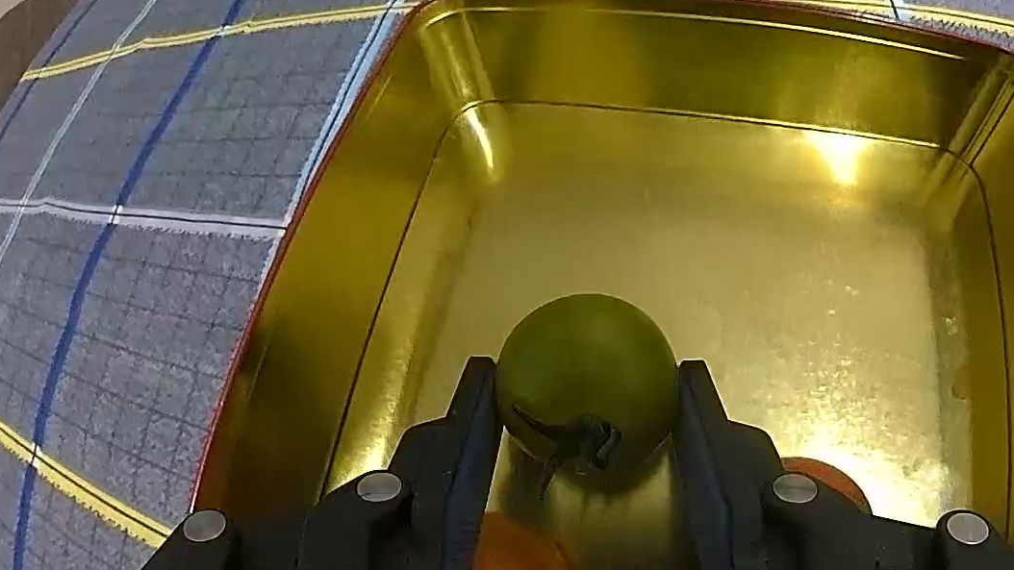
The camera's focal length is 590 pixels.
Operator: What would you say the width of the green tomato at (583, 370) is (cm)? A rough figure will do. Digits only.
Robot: 3
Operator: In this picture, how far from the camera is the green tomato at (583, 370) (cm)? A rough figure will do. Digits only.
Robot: 10
